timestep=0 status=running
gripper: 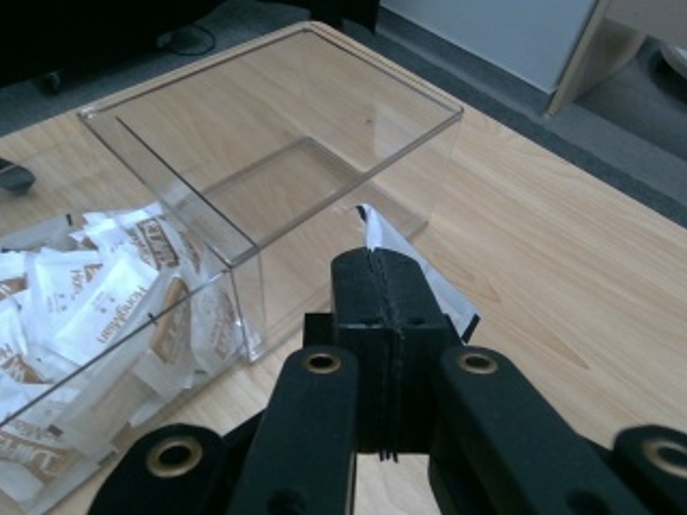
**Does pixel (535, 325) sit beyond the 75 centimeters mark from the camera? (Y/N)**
N

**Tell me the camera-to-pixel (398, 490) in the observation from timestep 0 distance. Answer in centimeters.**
26.4 centimeters

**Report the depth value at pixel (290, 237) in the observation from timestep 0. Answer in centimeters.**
23.9 centimeters

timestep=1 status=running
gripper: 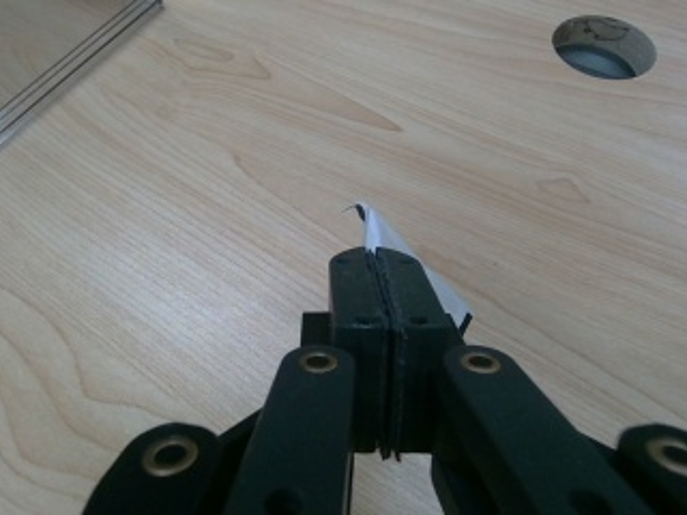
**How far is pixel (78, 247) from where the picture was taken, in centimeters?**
18.2 centimeters

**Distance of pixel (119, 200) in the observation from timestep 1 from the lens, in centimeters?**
19.4 centimeters

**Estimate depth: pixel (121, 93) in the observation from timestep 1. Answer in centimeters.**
22.5 centimeters

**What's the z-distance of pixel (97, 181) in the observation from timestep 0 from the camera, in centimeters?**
39.4 centimeters

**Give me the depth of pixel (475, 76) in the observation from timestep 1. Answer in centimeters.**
22.9 centimeters

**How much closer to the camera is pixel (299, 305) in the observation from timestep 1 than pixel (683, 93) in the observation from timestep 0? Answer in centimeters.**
153.3 centimeters

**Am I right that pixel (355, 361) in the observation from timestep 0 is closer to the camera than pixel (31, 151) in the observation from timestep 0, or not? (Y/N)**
Y

